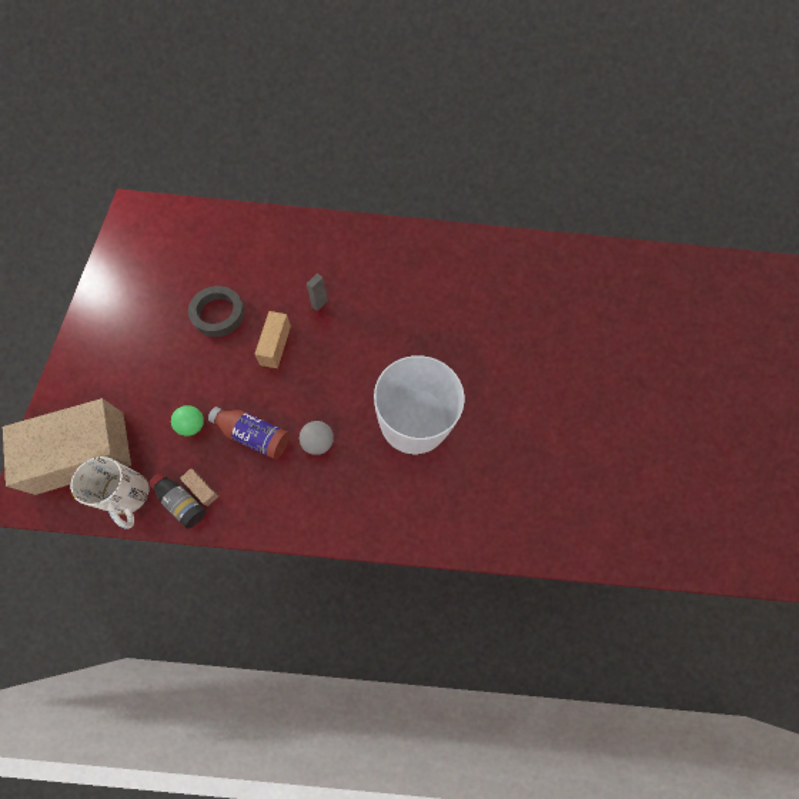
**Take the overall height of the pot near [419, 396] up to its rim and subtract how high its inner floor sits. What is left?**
0.122 metres.

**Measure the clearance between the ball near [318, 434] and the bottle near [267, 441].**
0.022 metres.

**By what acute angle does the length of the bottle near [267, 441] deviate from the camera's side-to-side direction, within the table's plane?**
24 deg.

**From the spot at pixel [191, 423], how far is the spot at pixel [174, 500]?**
0.141 metres.

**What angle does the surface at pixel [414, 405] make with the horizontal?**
0 deg.

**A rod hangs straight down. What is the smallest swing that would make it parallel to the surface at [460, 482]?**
90 deg.

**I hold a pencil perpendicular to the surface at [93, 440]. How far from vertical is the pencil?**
0 deg.

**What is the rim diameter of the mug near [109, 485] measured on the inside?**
0.075 metres.

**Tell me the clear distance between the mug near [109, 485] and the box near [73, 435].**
0.009 metres.

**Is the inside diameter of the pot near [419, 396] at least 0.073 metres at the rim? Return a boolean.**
True

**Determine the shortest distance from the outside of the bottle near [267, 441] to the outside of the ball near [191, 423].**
0.011 metres.

